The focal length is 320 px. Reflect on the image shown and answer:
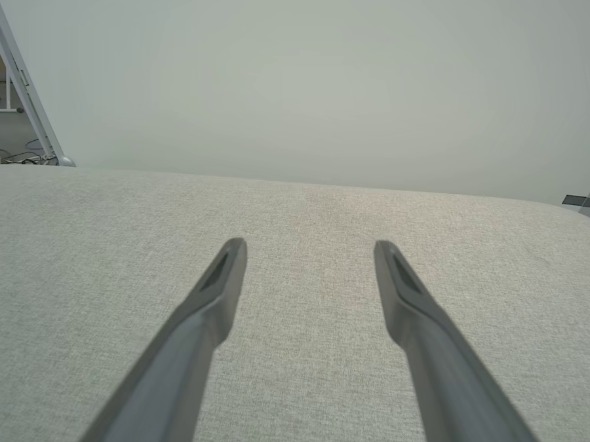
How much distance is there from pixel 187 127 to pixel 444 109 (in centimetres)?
50.7

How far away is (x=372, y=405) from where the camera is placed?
0.210 meters

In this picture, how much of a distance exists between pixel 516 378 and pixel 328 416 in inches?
5.47

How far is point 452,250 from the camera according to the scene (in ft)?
1.108

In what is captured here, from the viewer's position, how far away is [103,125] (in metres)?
0.737

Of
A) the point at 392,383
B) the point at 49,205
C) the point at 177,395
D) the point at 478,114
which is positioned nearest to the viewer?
the point at 177,395

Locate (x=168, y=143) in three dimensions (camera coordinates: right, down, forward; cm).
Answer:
(-28.6, -17.4, 72.4)

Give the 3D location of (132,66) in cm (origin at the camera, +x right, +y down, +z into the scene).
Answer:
(-32.5, -30.9, 63.5)

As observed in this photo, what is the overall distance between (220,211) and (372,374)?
0.827 ft

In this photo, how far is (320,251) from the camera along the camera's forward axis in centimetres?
33.0

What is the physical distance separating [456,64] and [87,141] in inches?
32.03

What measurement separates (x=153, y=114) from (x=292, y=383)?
65.2cm

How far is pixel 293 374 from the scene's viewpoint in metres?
0.226

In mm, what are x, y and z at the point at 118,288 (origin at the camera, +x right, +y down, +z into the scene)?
(-157, 61, 288)

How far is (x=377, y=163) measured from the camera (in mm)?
629

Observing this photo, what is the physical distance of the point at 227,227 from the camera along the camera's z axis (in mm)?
363

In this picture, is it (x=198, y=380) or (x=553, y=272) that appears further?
(x=553, y=272)

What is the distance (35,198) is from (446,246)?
0.516 metres

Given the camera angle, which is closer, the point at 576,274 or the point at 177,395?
the point at 177,395

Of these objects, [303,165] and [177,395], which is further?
[303,165]

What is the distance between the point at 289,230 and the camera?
0.361 metres

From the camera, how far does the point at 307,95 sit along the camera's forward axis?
0.586 meters

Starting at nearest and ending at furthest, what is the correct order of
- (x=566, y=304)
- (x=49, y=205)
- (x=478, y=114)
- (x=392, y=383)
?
(x=392, y=383) → (x=566, y=304) → (x=49, y=205) → (x=478, y=114)
